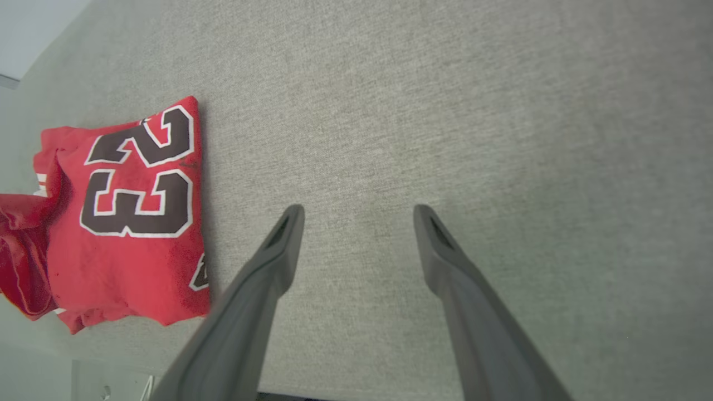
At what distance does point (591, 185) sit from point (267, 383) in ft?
0.656

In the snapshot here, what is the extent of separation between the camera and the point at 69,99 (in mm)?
300

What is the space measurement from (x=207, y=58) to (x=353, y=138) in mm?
140

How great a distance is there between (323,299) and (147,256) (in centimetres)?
11.2

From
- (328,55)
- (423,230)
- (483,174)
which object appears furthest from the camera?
(328,55)

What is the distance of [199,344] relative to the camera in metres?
0.059

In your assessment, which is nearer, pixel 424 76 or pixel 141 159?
pixel 424 76

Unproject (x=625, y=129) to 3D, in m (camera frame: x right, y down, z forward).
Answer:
(0.111, -0.028, 0.107)

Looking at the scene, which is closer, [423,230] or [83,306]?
[423,230]

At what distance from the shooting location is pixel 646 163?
104 millimetres

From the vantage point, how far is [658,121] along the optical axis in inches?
4.07

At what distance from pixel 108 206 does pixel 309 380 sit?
16.2 cm

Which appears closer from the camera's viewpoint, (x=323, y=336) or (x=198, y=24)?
(x=323, y=336)

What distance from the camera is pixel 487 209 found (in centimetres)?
12.5

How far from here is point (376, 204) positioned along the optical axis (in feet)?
0.469

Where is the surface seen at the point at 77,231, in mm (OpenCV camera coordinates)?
(-197, 24, 184)

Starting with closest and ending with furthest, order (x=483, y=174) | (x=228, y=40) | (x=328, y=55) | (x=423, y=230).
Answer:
(x=423, y=230)
(x=483, y=174)
(x=328, y=55)
(x=228, y=40)

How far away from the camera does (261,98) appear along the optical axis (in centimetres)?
17.4

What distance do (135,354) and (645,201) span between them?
34.3 centimetres

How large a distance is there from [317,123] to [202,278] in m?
0.125

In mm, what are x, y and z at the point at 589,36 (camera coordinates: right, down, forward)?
(103, -71, 114)

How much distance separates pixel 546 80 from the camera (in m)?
0.119

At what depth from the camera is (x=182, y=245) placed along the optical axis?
0.167 m
